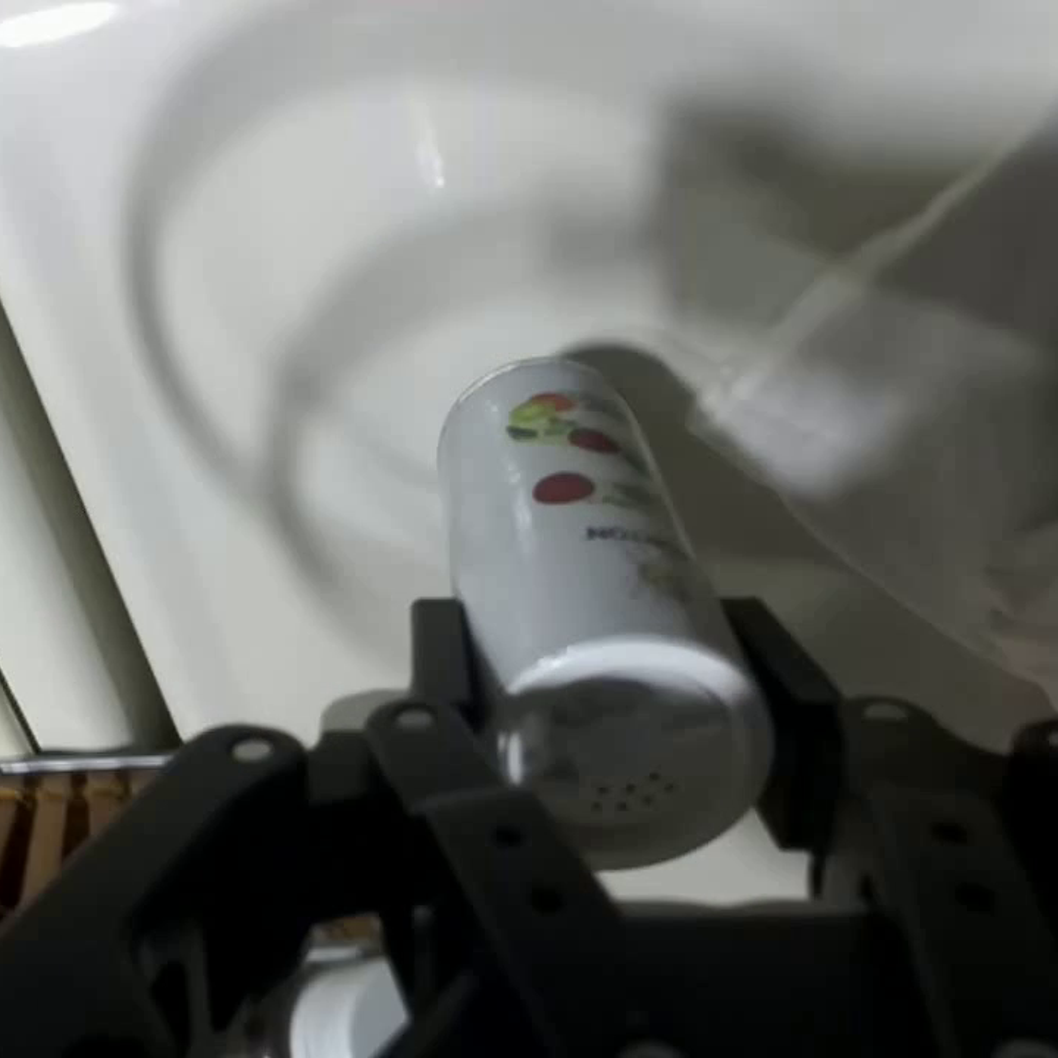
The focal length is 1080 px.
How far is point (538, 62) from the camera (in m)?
0.23
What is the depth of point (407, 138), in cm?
23.1
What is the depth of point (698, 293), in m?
0.25
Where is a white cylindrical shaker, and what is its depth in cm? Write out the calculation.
Pixel: (553, 513)
Edge pixels: (479, 660), (698, 566)
Size in pixels = √((698 − 479)² + (660 − 566)²) = 238 px
Physical size ≈ 3.5 cm
Distance from the camera = focal length × physical size ÷ size in pixels = 1080 × 3.5 ÷ 238 = 15.9 cm
